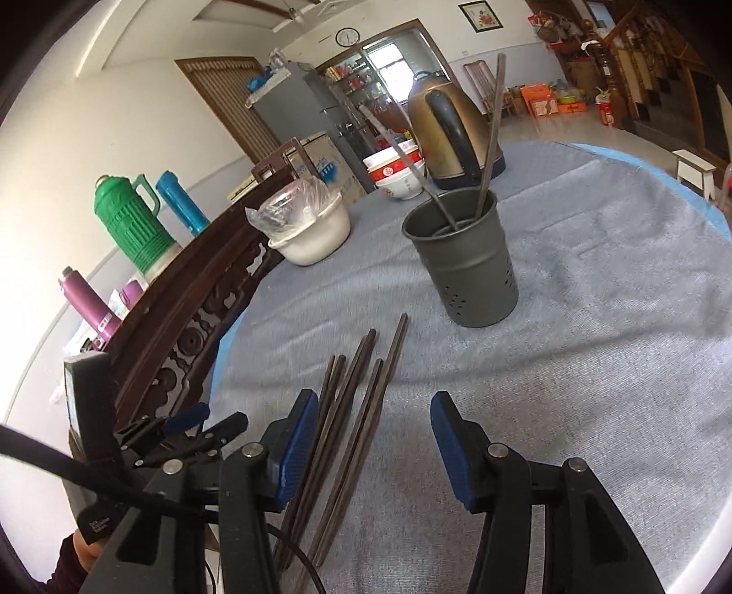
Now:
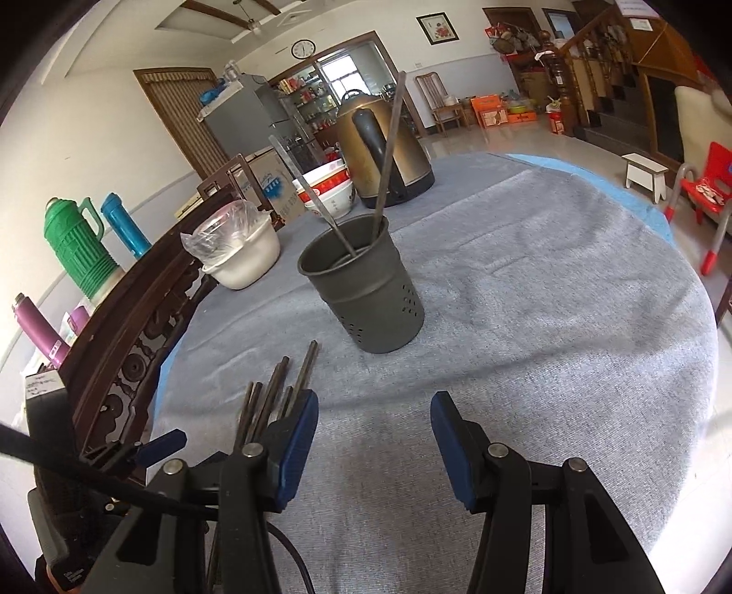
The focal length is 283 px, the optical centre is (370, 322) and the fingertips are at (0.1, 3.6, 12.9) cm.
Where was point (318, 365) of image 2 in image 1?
[409, 338]
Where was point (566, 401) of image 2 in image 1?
[653, 379]
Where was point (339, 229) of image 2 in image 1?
[439, 200]
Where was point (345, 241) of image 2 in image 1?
[446, 212]
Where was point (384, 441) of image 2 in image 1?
[486, 414]
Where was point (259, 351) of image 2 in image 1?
[336, 325]
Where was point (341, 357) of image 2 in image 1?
[434, 330]
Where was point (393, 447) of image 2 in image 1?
[495, 420]
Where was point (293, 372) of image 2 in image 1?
[380, 345]
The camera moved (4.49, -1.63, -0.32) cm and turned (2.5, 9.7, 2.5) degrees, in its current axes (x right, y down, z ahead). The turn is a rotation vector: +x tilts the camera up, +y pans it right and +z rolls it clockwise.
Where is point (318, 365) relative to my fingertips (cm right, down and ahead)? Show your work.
Match in image 1: (409, 338)
Lens distortion: small
With the camera's turn undone = (409, 338) rotated by (-2.5, -9.7, -2.5) degrees = (362, 350)
Disparity in x = 362 - 318 = 44 px
Pixels from centre = 362 - 370 = -8 px
Depth = (focal length * move right - pixels from centre * move ahead) / disparity = (283 * 4.49 - (-8) * (-0.32)) / 44 = (1270.67 - 2.56) / 44 = 1268.11 / 44 = 28.8 cm
Right of the camera = (x - centre x) * depth / focal length = (318 - 370) * 28.8 / 283 = -5.3 cm
Down from the camera = (y - centre y) * depth / focal length = (365 - 322) * 28.8 / 283 = 4.4 cm
From the fingertips = (right, down, depth) - fingertips = (-5.3, 4.4, 28.8) - (0.1, 3.6, 12.9) = (-5.4, 0.8, 15.9) cm
Is that point where the fingertips would close? no
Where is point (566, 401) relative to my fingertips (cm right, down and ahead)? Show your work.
Match in image 1: (653, 379)
Lens distortion: large, but it mostly cancels out here
With the camera's turn undone = (653, 379) rotated by (-2.5, -9.7, -2.5) degrees = (574, 373)
Disparity in y = 373 - 401 = -28 px
Pixels from centre = 373 - 322 = 51 px
Depth = (focal length * move down - pixels from centre * move ahead) / disparity = (283 * (-1.63) - 51 * (-0.32)) / (-28) = (-461.29 - (-16.32)) / (-28) = -444.97 / (-28) = 15.9 cm
Right of the camera ~ 13.9 cm
Down from the camera ~ 5.6 cm
From the fingertips = (right, down, depth) - fingertips = (13.9, 5.6, 15.9) - (0.1, 3.6, 12.9) = (13.8, 2.0, 3.0) cm
Is that point where the fingertips would close? no
